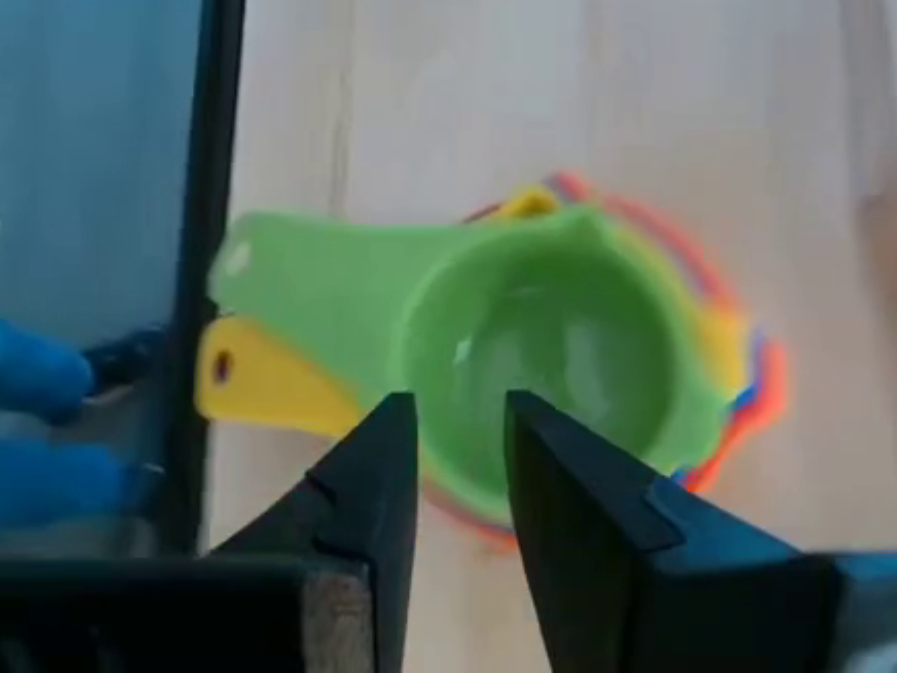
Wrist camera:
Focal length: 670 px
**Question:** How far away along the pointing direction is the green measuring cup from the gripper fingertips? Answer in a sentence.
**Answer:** The forward distance from the fingertips along the gripper's pointing direction to the green measuring cup is 5.9 cm.

